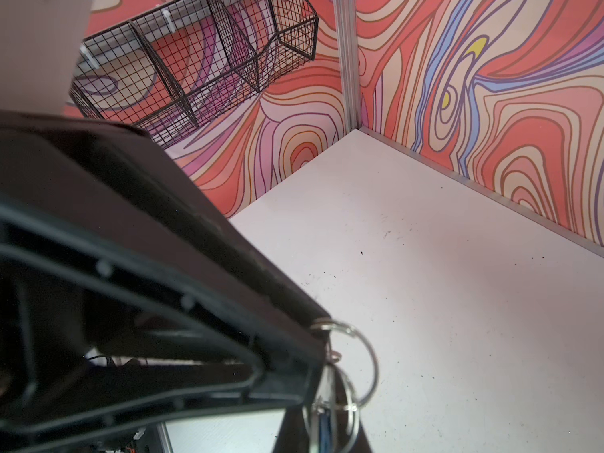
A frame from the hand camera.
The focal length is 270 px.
sideways offset of the blue tag @ column 324, row 436 from fingertips: Right 0.3 cm.
